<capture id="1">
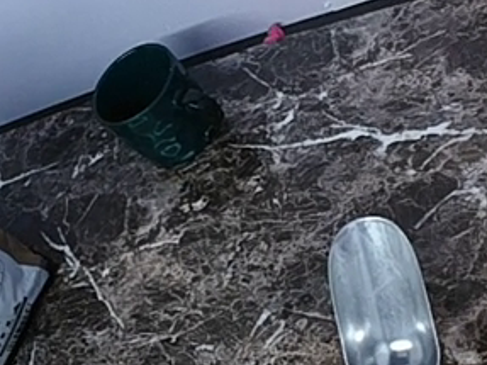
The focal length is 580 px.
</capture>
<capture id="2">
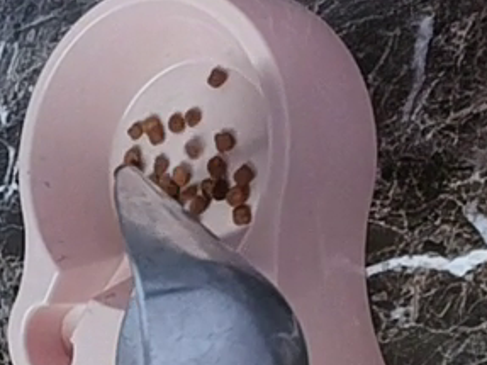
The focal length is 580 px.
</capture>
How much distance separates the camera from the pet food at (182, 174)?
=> Roughly 25.4 cm
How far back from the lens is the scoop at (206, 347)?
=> Roughly 9.7 cm
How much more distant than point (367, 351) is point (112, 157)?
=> Roughly 6.7 cm
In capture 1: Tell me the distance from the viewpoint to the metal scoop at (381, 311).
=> Roughly 33.7 cm
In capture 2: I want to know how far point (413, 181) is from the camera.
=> Roughly 21.4 cm
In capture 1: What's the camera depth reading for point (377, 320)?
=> Roughly 33.7 cm
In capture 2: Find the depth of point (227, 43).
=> Roughly 23.2 cm
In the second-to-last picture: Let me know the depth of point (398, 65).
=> Roughly 48.4 cm
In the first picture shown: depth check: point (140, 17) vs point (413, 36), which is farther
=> Point (140, 17)
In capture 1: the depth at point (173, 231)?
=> Roughly 51.0 cm
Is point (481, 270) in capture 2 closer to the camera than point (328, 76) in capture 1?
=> Yes
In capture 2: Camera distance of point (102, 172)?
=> Roughly 27.2 cm
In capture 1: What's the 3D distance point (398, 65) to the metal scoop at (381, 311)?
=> Roughly 23.4 cm
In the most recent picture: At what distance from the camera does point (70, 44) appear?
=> Roughly 24.4 cm
